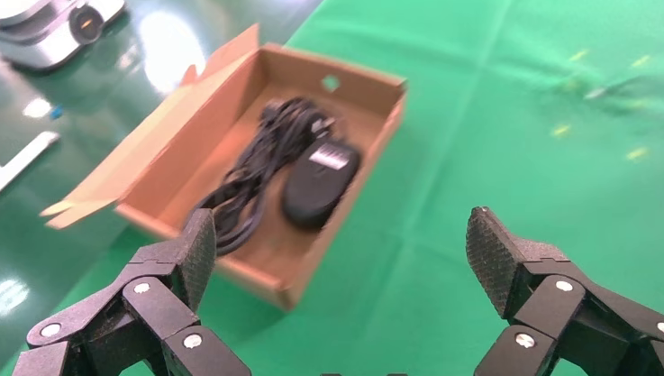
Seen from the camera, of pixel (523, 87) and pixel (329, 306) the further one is pixel (523, 87).
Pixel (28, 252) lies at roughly 130.5 centimetres from the camera.
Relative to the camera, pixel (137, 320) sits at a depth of 9.8 centimetres.
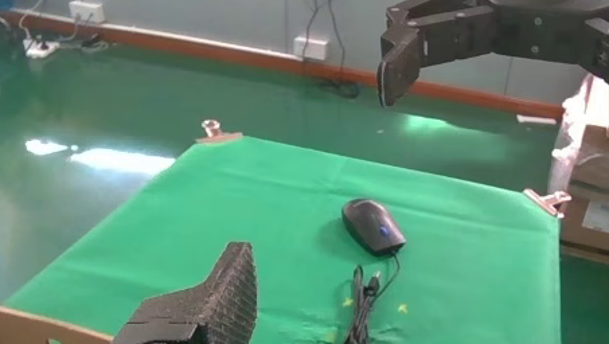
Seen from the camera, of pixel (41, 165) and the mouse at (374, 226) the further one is pixel (41, 165).
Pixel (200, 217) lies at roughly 82.5 centimetres from the camera.
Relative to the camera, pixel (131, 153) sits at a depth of 253.9 centimetres.
